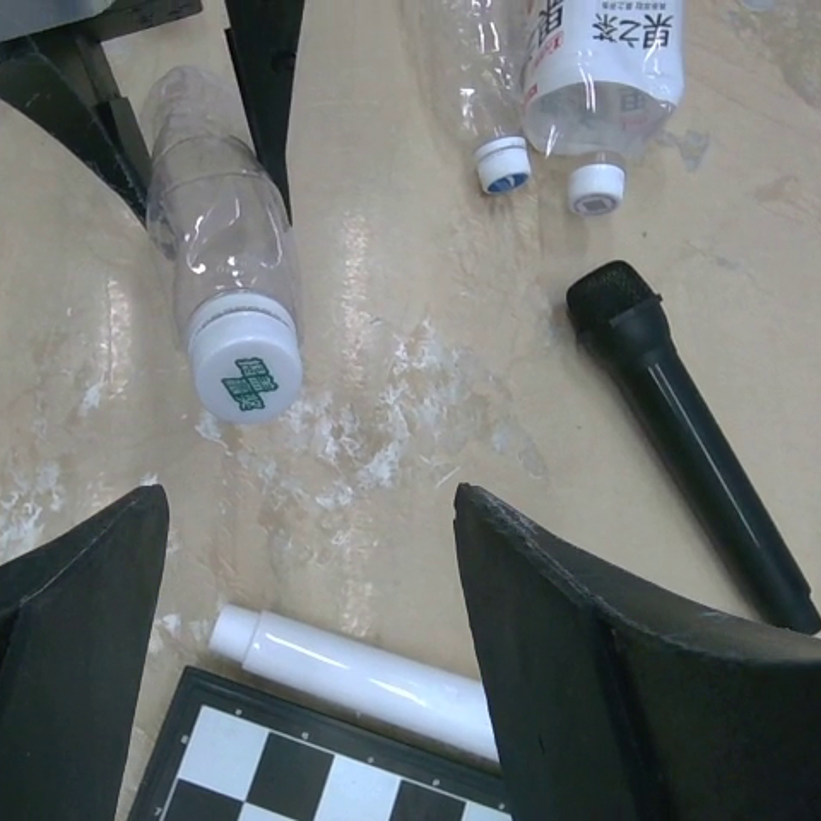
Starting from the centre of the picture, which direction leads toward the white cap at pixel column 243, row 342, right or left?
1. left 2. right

1. left

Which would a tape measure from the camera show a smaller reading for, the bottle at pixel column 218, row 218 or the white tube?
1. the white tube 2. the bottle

2. the bottle

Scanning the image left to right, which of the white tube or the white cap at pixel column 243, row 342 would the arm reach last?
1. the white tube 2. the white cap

1. the white tube

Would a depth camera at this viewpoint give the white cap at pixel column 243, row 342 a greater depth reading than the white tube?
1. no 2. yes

1. no

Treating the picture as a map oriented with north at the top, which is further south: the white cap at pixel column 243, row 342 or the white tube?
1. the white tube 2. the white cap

1. the white tube

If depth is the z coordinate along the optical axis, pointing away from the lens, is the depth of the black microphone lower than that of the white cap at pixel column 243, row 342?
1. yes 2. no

2. no

